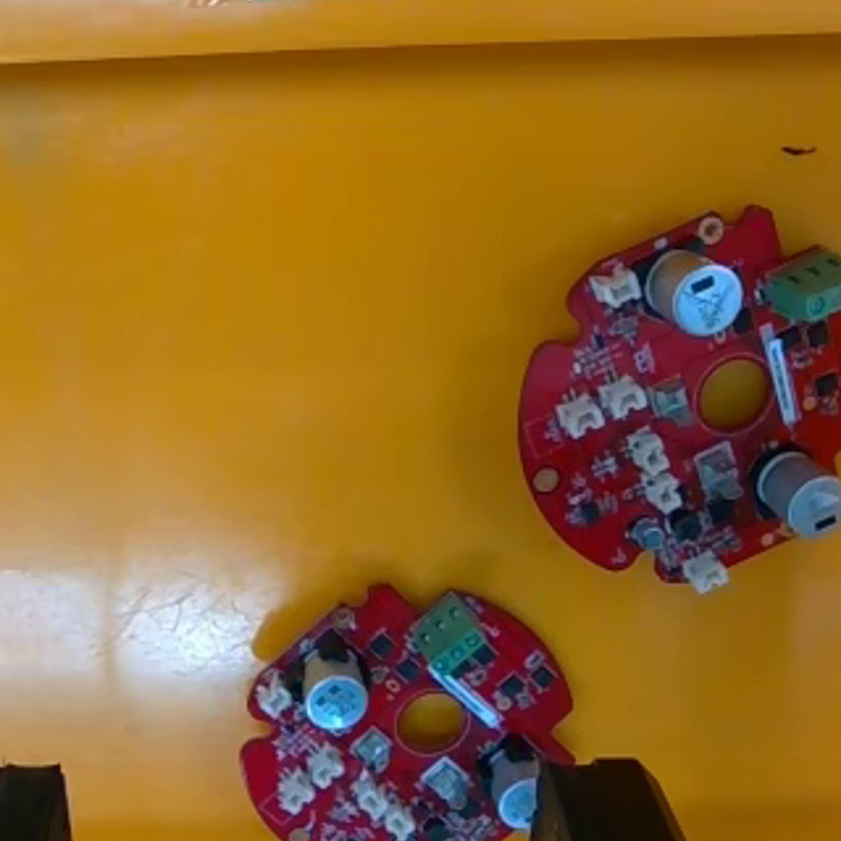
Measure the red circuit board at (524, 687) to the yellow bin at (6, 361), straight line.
about 16.4 centimeters

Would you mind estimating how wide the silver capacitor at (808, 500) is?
about 1.4 centimeters

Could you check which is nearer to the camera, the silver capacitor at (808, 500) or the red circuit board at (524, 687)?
the silver capacitor

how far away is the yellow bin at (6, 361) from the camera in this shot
about 25.5 centimeters

